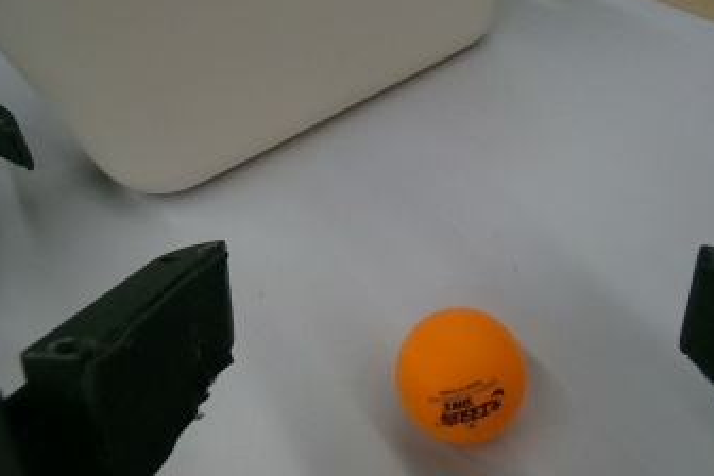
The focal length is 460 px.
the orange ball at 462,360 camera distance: 12.9 cm.
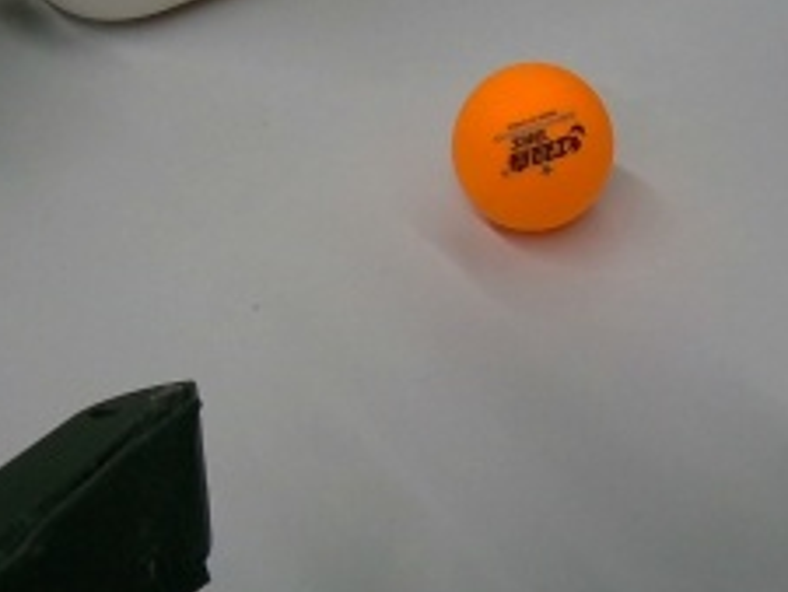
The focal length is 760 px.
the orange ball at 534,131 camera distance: 17.2 cm.
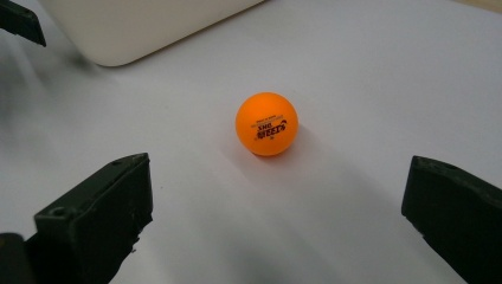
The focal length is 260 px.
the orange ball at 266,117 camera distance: 14.8 cm.
